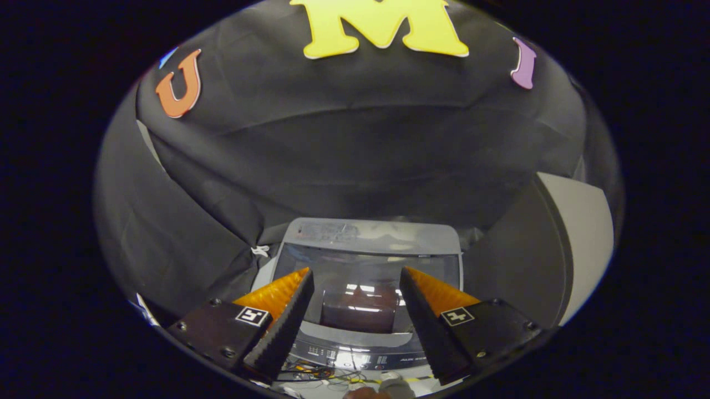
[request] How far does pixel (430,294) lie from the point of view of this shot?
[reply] roughly 4.0 in
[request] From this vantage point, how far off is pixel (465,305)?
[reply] roughly 3.1 in
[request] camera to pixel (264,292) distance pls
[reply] roughly 3.7 in
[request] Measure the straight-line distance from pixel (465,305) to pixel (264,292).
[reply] roughly 5.3 in
